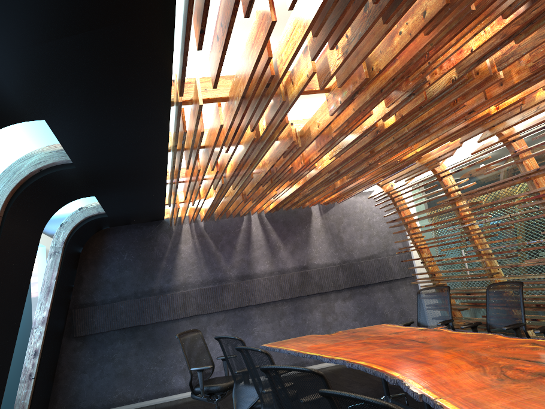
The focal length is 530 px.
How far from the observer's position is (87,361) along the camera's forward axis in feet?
30.6

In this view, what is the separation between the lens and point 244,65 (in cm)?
324

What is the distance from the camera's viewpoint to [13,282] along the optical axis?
5.56 metres

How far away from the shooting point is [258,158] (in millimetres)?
5516

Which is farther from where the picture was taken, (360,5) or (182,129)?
(182,129)

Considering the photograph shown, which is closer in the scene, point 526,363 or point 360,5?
point 360,5

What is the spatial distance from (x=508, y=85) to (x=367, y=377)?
223 inches

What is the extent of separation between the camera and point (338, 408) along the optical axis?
2458 millimetres

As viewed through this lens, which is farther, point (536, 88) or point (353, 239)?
point (353, 239)

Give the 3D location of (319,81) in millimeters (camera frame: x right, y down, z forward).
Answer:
(328, -849, 3575)

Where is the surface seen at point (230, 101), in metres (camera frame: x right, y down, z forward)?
(-0.31, -0.77, 3.88)

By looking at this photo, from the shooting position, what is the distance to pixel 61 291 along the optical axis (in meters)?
8.40

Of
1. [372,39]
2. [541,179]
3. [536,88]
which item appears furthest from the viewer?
[541,179]

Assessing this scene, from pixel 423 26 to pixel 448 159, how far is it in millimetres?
6835

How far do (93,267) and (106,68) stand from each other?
23.7 feet

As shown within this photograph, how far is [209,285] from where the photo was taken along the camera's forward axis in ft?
32.6

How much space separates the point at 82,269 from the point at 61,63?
731cm

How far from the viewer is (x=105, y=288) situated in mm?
9555

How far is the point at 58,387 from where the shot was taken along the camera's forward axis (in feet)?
30.1

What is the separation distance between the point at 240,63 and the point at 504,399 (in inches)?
102

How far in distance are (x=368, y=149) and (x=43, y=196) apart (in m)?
3.53

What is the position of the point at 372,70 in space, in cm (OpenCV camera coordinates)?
(69, -91, 351)

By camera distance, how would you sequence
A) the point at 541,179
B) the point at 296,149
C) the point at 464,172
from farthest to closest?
the point at 464,172
the point at 541,179
the point at 296,149
